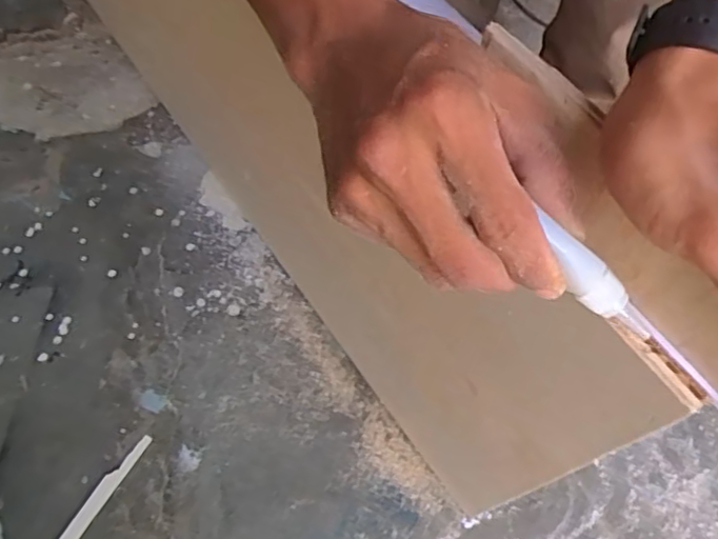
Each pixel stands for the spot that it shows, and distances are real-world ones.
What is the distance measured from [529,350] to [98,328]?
2.402 ft

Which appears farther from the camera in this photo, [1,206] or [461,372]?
[1,206]

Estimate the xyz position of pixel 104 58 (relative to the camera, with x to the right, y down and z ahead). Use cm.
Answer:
(-48.9, -40.5, 117.9)

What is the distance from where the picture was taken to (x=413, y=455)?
0.828 metres

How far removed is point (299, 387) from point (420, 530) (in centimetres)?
25.4

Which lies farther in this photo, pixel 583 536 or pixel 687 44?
pixel 583 536

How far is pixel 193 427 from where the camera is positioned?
83.1 centimetres

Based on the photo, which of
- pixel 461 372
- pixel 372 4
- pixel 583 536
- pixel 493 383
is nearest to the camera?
pixel 372 4

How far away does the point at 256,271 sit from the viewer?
96.4 cm

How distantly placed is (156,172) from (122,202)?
0.260 ft

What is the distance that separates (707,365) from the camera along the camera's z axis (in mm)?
238

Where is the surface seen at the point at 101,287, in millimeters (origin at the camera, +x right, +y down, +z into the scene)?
(-396, 29, 926)

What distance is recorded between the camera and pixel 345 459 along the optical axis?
820 mm

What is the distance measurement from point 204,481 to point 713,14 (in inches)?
30.42

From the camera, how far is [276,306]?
93.3cm

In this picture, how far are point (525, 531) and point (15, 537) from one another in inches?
25.83

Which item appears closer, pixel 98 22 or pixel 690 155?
pixel 690 155

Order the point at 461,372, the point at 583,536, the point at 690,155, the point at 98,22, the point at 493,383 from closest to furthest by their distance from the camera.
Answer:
1. the point at 690,155
2. the point at 493,383
3. the point at 461,372
4. the point at 583,536
5. the point at 98,22

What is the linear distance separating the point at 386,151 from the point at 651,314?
134 millimetres

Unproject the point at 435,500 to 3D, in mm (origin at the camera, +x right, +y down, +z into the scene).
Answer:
(102, 310, 799)

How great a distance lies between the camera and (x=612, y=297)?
0.237m

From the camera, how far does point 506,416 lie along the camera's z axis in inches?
16.50

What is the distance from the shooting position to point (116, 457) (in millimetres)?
806
